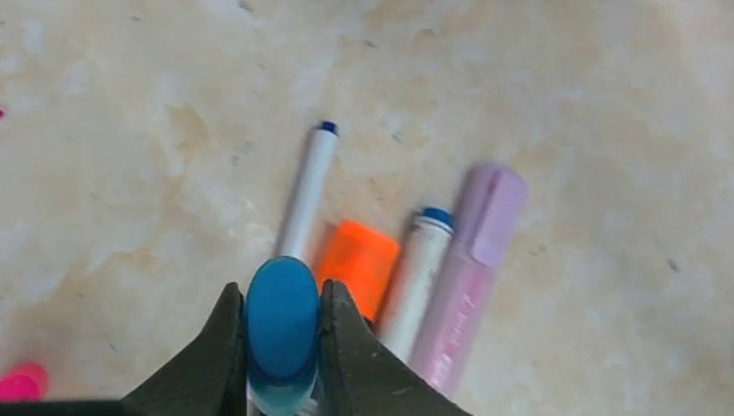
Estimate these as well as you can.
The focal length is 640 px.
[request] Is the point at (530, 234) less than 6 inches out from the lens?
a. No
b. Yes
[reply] a. No
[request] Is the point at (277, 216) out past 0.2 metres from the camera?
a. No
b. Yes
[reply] b. Yes
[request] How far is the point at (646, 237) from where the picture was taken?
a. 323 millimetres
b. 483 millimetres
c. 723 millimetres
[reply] a. 323 millimetres
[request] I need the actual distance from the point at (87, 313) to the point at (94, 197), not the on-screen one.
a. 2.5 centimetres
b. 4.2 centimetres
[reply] b. 4.2 centimetres
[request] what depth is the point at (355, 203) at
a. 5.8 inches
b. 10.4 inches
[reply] b. 10.4 inches
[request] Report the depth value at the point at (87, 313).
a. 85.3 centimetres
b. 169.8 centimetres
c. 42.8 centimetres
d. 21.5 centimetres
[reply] d. 21.5 centimetres
